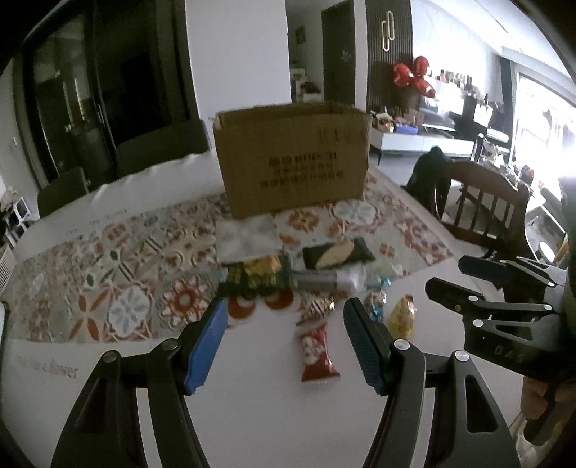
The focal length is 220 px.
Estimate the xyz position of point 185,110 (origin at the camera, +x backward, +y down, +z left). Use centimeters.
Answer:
(-113.3, -86.8, 64.2)

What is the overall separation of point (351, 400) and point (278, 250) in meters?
0.204

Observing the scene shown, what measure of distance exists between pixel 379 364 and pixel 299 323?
152 mm

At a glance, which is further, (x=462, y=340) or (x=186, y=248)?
(x=186, y=248)

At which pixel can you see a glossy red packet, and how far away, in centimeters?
(317, 351), 17.6 centimeters

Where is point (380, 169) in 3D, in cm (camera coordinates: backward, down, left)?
(-204.5, -78.3, -98.3)

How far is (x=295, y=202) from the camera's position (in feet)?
1.153

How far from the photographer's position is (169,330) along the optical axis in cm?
21.4

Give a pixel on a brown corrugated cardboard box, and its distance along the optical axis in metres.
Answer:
(293, 160), 0.298 metres

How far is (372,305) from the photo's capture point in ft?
0.689

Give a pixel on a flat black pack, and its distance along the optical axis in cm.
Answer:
(337,254), 27.0 cm

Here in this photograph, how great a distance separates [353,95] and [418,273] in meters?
2.761

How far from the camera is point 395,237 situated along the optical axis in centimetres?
30.3

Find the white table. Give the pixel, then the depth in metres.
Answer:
[252,414], 0.152 metres

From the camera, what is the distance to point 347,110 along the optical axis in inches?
13.25

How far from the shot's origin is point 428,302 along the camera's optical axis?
219 mm

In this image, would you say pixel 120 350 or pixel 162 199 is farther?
pixel 162 199

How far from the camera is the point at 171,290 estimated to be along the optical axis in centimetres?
25.4

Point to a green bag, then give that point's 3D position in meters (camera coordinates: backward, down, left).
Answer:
[257,275], at (-0.242, 0.034, 0.030)

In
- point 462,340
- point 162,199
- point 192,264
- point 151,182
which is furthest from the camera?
point 151,182

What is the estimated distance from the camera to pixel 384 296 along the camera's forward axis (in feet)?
0.712

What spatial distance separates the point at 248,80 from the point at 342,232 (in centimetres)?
126.0
